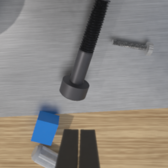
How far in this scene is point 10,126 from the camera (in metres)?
0.275

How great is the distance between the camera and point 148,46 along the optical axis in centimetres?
22.2

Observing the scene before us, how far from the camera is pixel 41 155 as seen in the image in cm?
27.1

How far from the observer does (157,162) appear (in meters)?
0.312
